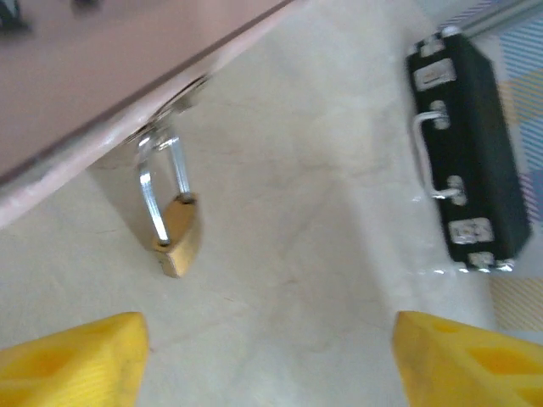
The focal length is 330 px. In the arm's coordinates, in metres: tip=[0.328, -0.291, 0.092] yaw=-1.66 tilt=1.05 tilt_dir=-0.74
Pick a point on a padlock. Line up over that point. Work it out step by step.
Padlock: pixel (176, 241)
Going straight down, the gripper lands at: (144, 323)
Error right in the image ≈ 0.000 m
Error up in the image ≈ 0.033 m
Image right, in the arm's axes = (cos(yaw), sin(yaw)) = (cos(-1.66), sin(-1.66)) = (-0.089, -0.996)
Image up, in the arm's axes = (-sin(yaw), cos(yaw)) = (0.996, -0.089)
Move = error right × image right + error up × image up = 0.000 × (-0.089, -0.996) + 0.033 × (0.996, -0.089) = (0.033, -0.003) m
New position = tip + move = (0.328, -0.291) + (0.033, -0.003) = (0.361, -0.294) m
Distance to move = √(0.033² + (-0.003)²) = 0.033 m
Lined up to begin with (within 0.02 m)? 0.033 ≥ 0.02, so no
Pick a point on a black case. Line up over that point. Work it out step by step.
Black case: pixel (472, 150)
Going straight down, the gripper lands at: (144, 323)
Error right in the image ≈ 0.347 m
Error up in the image ≈ 0.181 m
Image right, in the arm's axes = (cos(yaw), sin(yaw)) = (cos(-1.66), sin(-1.66)) = (-0.089, -0.996)
Image up, in the arm's axes = (-sin(yaw), cos(yaw)) = (0.996, -0.089)
Move = error right × image right + error up × image up = 0.347 × (-0.089, -0.996) + 0.181 × (0.996, -0.089) = (0.149, -0.362) m
New position = tip + move = (0.328, -0.291) + (0.149, -0.362) = (0.477, -0.653) m
Distance to move = √(0.149² + (-0.362)²) = 0.391 m
Lined up to begin with (within 0.02 m)? 0.391 ≥ 0.02, so no
